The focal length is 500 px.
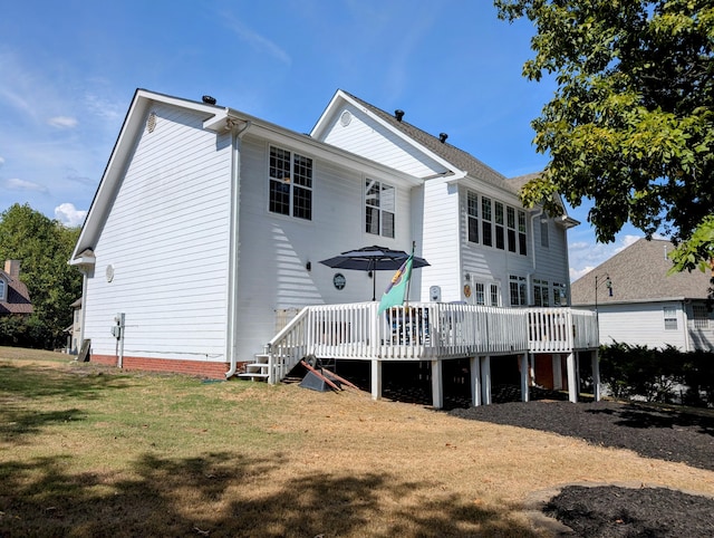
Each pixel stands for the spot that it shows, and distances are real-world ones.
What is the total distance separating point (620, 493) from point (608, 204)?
203 inches

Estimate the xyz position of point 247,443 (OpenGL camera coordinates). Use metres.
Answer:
(-1.35, -2.14, -6.12)

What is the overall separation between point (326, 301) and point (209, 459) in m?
8.31

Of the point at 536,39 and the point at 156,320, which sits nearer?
the point at 536,39

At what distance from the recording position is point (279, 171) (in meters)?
12.8

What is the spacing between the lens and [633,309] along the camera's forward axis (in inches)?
1115

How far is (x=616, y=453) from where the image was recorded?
6902mm

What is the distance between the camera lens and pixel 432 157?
16.6 meters

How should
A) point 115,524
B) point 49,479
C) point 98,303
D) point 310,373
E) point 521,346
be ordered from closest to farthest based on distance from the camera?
point 115,524
point 49,479
point 310,373
point 521,346
point 98,303

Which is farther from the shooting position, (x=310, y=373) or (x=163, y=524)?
(x=310, y=373)

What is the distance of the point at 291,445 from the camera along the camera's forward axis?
617 cm

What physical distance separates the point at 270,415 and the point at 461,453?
10.7 feet

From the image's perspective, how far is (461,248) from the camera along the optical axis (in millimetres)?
15898

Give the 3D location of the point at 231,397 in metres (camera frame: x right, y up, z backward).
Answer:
(-2.34, -2.40, -9.32)

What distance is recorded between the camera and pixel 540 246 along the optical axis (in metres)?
20.8

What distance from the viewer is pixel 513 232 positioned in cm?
1920

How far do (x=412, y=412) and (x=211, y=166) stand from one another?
7690mm

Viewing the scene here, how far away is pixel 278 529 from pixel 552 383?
1450cm

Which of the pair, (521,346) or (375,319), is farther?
(521,346)

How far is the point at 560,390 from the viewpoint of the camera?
15836 millimetres

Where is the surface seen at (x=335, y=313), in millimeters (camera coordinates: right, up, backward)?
(-472, -956, -10844)

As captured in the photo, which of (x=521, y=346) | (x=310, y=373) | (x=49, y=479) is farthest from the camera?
(x=521, y=346)

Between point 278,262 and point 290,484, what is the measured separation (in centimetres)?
821
